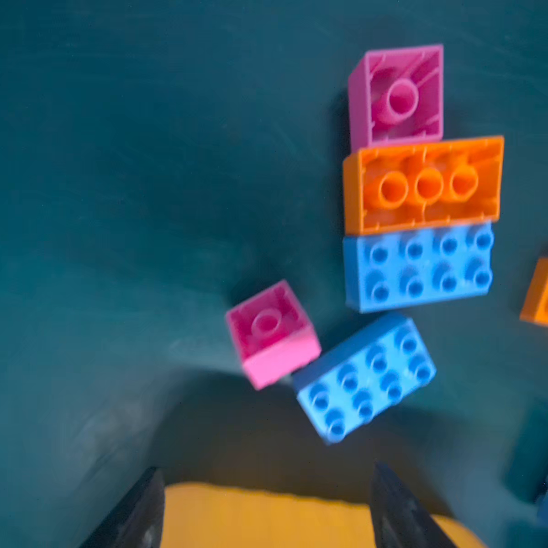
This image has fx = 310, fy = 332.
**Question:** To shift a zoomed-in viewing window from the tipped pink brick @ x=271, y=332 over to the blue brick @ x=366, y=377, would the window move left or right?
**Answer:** Right

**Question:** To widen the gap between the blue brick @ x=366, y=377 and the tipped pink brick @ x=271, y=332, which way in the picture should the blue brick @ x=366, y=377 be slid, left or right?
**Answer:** Right

